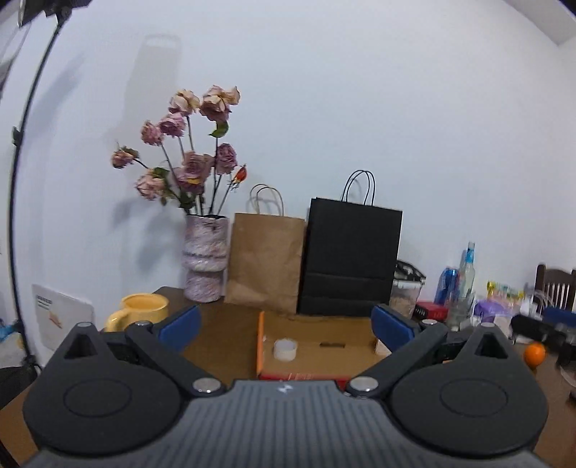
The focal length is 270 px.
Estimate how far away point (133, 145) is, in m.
0.772
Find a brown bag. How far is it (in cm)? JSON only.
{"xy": [266, 244], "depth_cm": 75.5}
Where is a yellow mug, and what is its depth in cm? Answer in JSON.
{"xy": [118, 320], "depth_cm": 39.5}
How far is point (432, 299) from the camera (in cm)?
84.6
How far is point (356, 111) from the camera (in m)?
0.770
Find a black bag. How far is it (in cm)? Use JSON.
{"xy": [351, 247], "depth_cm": 70.8}
